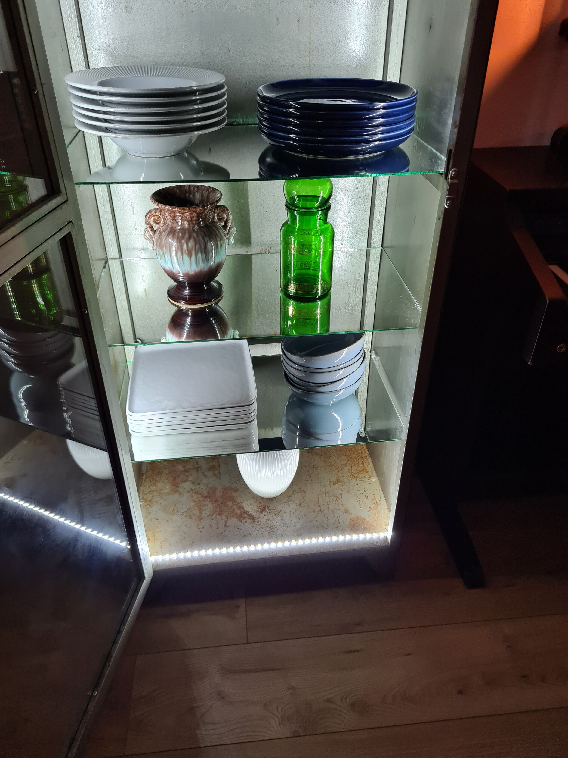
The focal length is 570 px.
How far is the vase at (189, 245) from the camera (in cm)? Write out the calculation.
Edges: (190, 184), (190, 306)
True span ~ 23.6 cm
Span in pixels = 306 - 184 = 122 px
Distance from the camera = focal length * true span / span in pixels = 570 * 23.6 / 122 = 110.3 cm
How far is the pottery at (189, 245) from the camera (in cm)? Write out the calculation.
Edges: (190, 184), (191, 307)
True span ~ 23.6 cm
Span in pixels = sqrt((191 - 190)**2 + (307 - 184)**2) = 123 px
Distance from the camera = focal length * true span / span in pixels = 570 * 23.6 / 123 = 109.4 cm
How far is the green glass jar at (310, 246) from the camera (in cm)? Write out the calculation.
Edges: (307, 179), (307, 300)
True span ~ 23.6 cm
Span in pixels = 300 - 179 = 121 px
Distance from the camera = focal length * true span / span in pixels = 570 * 23.6 / 121 = 111.2 cm
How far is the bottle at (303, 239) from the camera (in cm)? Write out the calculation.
Edges: (307, 179), (307, 300)
True span ~ 23.6 cm
Span in pixels = 300 - 179 = 121 px
Distance from the camera = focal length * true span / span in pixels = 570 * 23.6 / 121 = 111.2 cm
